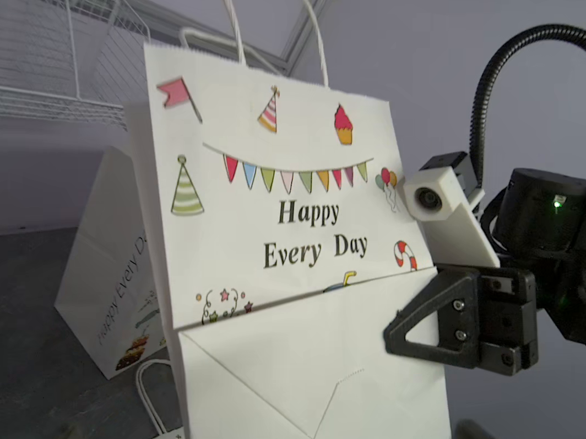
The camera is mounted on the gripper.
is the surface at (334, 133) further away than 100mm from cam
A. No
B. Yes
B
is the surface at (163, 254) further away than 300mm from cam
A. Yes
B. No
B
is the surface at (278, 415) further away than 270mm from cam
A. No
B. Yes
A
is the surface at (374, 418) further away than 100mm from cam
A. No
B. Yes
B
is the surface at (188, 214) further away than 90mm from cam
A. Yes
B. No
A
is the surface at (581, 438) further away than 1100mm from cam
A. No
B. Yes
A
